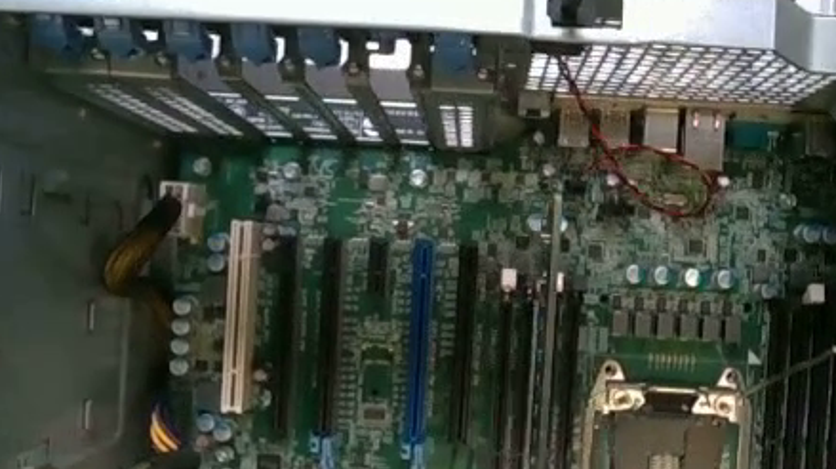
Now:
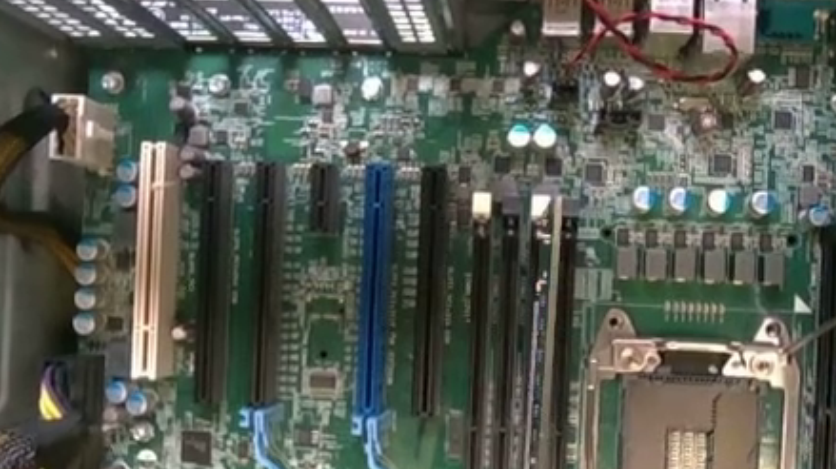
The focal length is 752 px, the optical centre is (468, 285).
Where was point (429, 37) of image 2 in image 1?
[469, 143]
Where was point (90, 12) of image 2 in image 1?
[201, 122]
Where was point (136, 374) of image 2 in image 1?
[225, 409]
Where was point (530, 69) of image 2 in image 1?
[548, 171]
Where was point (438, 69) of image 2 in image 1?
[472, 164]
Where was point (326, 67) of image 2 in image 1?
[380, 160]
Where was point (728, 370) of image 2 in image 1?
[696, 409]
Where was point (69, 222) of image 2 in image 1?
[164, 281]
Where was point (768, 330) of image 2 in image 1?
[728, 377]
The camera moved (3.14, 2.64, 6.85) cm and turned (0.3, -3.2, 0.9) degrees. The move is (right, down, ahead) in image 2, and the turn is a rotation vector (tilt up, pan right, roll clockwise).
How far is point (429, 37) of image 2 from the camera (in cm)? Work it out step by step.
Match in image 1: (469, 143)
Lens distortion: small
Corrected for the turn = (469, 143) rotated by (-0.3, 3.2, -0.9) degrees = (509, 147)
Shift in y = 147 - 37 = 110 px
Pixels from centre = 147 - 285 = -138 px
Depth = (focal length · move down - pixels from centre · move ahead) / shift = (752 · 2.64 - (-138) · 6.85) / 110 = (1985.28 - (-945.3)) / 110 = 2930.58 / 110 = 26.6 cm
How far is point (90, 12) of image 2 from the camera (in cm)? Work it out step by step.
Match in image 1: (201, 122)
Lens distortion: small
Corrected for the turn = (201, 122) rotated by (-0.3, 3.2, -0.9) degrees = (245, 133)
Shift in x = 245 - 90 = 155 px
Pixels from centre = 245 - 468 = -223 px
Depth = (focal length · move right - pixels from centre · move ahead) / shift = (752 · 3.14 - (-223) · 6.85) / 155 = (2361.28 - (-1527.55)) / 155 = 3888.83 / 155 = 25.1 cm
